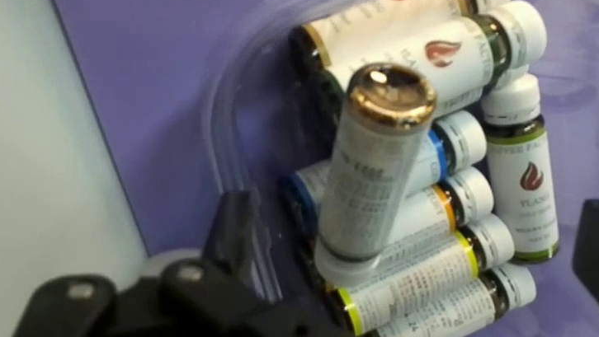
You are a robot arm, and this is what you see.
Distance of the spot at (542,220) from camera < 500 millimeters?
Yep.
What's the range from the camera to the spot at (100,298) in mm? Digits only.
106
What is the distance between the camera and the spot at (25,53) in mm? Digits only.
186
